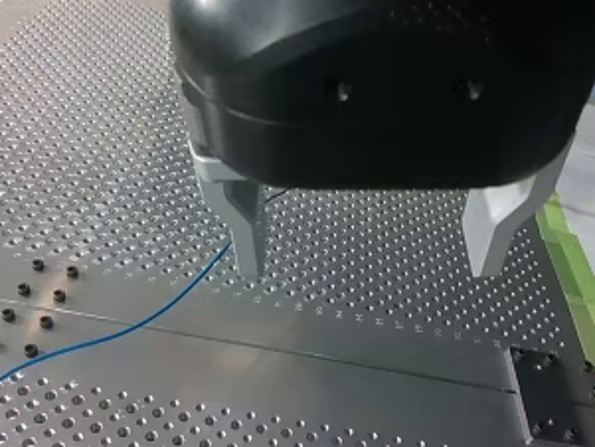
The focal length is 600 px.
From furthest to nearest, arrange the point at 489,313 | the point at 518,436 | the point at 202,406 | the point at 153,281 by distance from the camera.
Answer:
1. the point at 489,313
2. the point at 153,281
3. the point at 518,436
4. the point at 202,406

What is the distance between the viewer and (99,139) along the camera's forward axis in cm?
71.3

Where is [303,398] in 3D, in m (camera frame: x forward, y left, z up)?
(0.493, -0.005, -0.145)

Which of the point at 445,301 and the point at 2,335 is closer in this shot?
the point at 2,335

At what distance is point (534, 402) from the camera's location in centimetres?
52.9

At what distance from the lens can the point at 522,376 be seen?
0.550 metres

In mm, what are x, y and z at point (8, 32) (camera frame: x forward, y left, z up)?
(860, 399, 264)

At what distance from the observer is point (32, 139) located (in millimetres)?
688

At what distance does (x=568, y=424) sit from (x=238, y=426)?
0.955 ft

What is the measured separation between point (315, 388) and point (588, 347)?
300 millimetres

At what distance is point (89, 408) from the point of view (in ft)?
1.484

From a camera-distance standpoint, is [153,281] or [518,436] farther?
[153,281]

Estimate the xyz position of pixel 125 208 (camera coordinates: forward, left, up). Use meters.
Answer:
(0.631, 0.178, 0.015)

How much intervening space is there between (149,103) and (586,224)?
0.594m

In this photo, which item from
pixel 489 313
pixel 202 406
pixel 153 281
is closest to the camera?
pixel 202 406

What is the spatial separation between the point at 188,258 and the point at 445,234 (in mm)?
303

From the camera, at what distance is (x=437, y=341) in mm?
570

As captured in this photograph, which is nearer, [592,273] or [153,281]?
[153,281]

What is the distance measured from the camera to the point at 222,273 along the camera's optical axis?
23.04 inches

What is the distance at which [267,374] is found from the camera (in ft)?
1.655

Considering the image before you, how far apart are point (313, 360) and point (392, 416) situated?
0.269ft

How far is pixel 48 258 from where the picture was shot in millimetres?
558

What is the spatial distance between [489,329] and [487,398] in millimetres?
86
